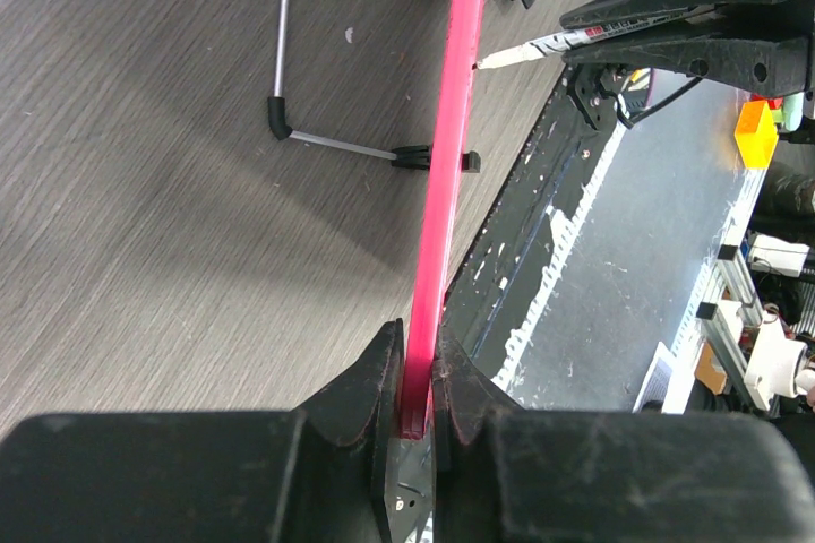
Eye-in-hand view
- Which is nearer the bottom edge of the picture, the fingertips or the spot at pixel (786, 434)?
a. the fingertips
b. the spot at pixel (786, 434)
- b.
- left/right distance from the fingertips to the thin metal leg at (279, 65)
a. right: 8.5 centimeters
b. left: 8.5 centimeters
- b.
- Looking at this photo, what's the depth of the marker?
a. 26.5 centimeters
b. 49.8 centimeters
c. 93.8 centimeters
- a.
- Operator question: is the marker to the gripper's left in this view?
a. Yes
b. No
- b.
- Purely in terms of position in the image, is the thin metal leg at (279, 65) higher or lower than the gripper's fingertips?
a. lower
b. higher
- b.
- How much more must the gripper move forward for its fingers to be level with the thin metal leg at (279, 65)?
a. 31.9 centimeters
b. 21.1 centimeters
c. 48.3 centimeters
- b.
